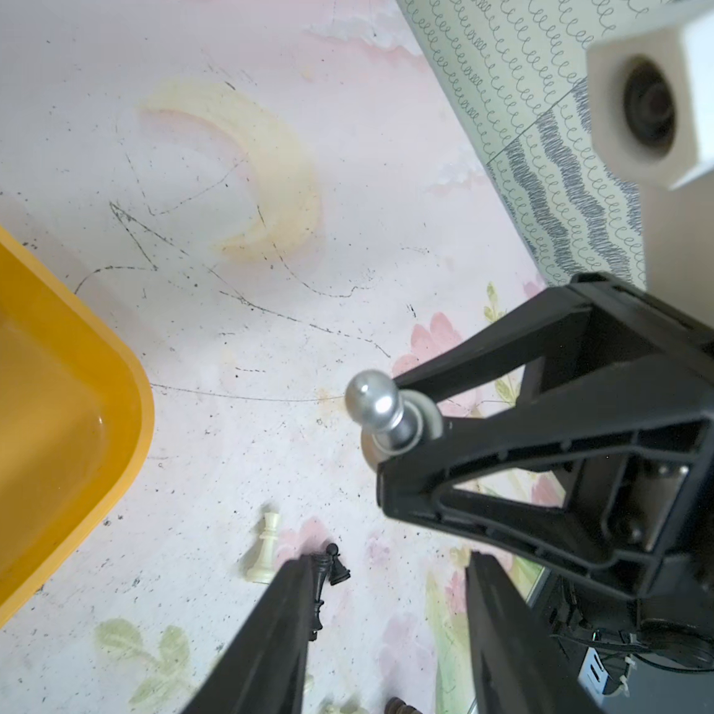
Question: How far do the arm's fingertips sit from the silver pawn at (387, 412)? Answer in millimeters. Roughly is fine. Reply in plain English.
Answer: 36 mm away.

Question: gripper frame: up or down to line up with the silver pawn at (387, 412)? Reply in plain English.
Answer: Move the gripper up.

